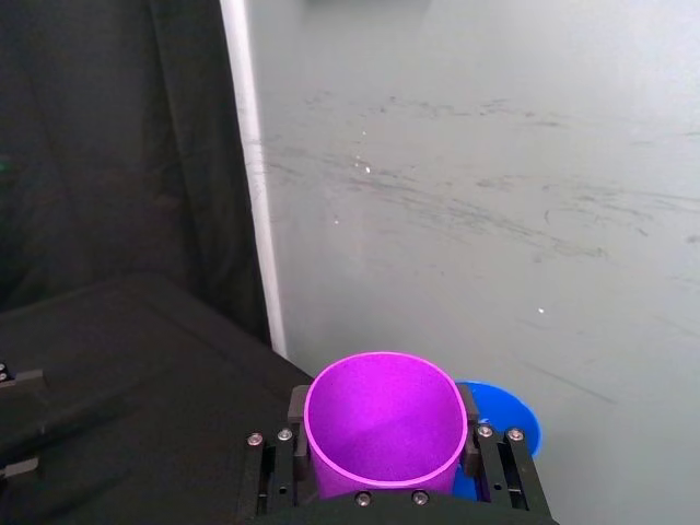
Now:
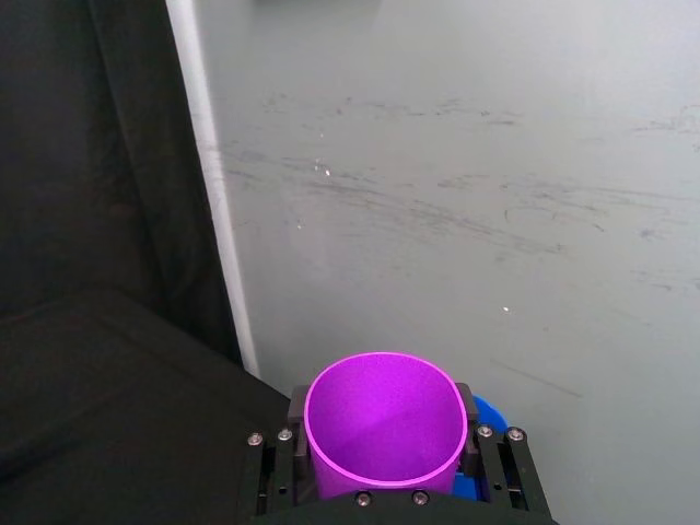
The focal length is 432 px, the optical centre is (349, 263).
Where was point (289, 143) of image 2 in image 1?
[331, 139]
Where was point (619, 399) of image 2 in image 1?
[655, 408]
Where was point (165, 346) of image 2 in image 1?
[206, 329]
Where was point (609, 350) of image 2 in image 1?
[647, 357]
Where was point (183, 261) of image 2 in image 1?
[222, 251]
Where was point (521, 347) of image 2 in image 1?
[554, 349]
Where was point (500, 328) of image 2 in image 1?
[534, 330]
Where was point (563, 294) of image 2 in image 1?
[601, 298]
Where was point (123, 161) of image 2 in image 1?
[172, 152]
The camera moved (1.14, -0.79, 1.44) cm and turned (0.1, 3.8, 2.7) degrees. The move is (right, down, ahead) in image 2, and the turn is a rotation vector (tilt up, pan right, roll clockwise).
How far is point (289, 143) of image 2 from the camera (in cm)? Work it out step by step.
Match in image 1: (331, 139)
Lens distortion: small
With the camera's turn undone = (331, 139) rotated by (-0.1, -3.8, -2.7) degrees = (296, 141)
Parallax in x = 296 − 289 = 7 px, too small to triangulate
Depth by eye ≈ 74.2 cm
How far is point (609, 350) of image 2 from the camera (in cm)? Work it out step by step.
Match in image 1: (647, 357)
Lens distortion: small
With the camera's turn undone = (647, 357) rotated by (-0.1, -3.8, -2.7) degrees = (610, 341)
Parallax in y = 341 − 350 = -9 px, too small to triangulate
Depth by eye ≈ 49.0 cm
